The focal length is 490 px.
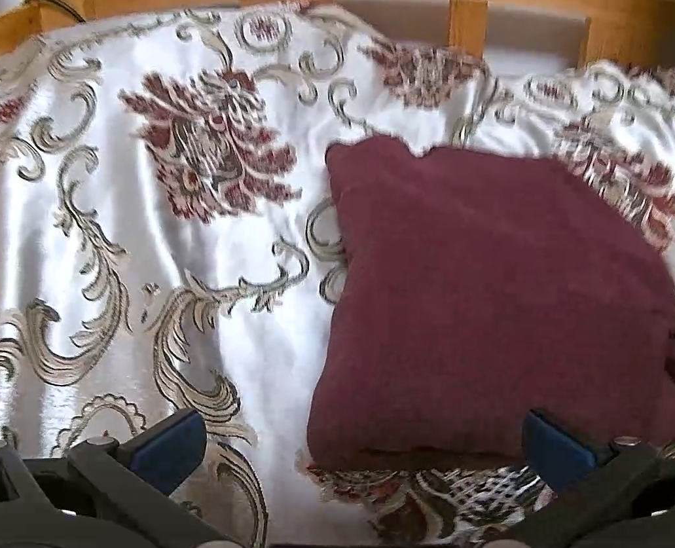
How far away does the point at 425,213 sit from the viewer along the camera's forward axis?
0.27m

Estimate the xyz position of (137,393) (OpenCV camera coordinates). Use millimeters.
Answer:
(-103, 60, 231)

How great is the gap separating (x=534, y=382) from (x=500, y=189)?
0.577ft

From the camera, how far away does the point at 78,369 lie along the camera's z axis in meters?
0.24

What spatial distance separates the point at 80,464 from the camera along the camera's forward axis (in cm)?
8.0

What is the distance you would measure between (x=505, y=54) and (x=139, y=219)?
0.51m

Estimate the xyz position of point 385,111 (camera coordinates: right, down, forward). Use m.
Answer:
(0.048, -0.170, 0.491)

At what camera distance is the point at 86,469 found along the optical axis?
79mm

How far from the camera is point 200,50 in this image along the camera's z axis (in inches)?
17.30

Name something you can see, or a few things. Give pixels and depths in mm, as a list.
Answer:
- patterned bedspread (64,249): 280 mm
- dark maroon knitted garment (496,295): 230 mm

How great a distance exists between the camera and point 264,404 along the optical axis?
9.78 inches

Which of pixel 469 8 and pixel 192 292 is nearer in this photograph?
pixel 192 292

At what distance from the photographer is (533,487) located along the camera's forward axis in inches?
8.11

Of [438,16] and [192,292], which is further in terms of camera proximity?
[438,16]

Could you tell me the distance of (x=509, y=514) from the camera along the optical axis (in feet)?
0.65

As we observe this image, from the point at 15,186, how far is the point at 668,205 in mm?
525

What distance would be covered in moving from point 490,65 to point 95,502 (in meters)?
0.65

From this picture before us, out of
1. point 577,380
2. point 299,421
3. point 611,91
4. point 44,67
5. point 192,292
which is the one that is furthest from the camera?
point 611,91
